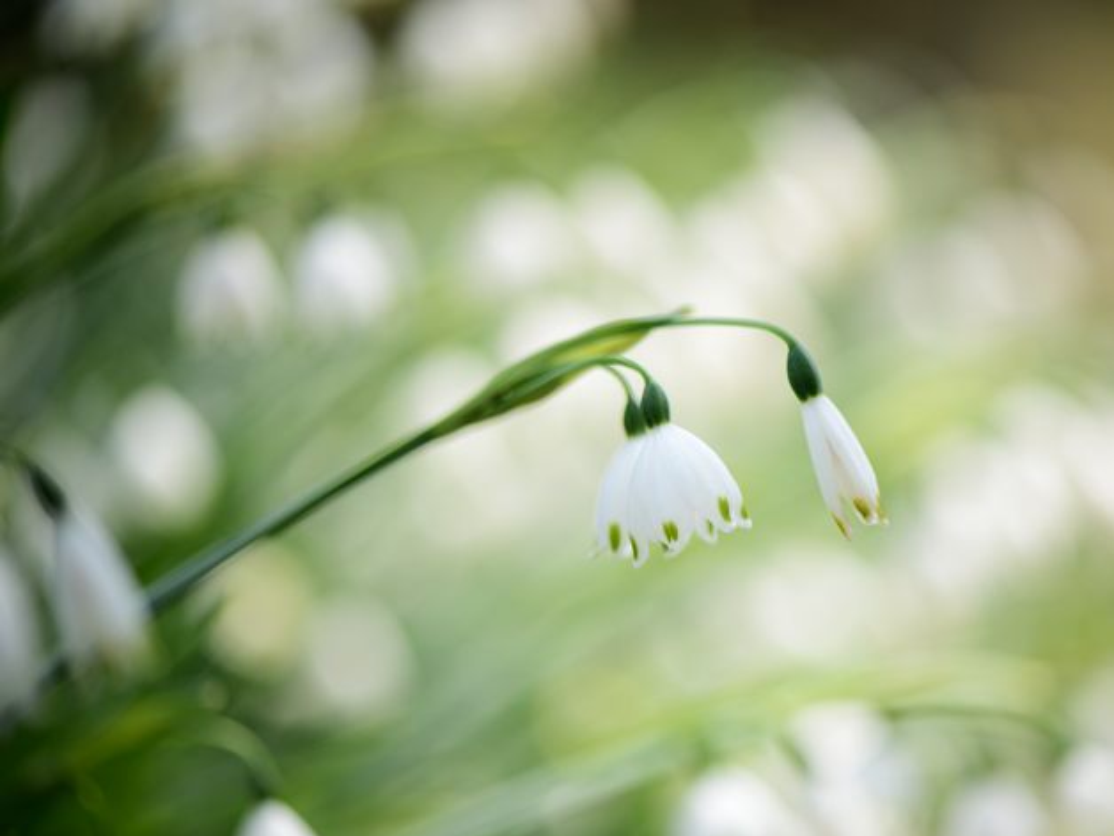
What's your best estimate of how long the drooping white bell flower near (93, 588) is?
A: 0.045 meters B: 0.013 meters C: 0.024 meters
C: 0.024 meters

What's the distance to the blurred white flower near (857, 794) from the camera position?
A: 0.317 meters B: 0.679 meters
A: 0.317 meters

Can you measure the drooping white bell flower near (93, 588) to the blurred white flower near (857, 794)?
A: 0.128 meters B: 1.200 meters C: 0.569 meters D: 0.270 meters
A: 0.128 meters

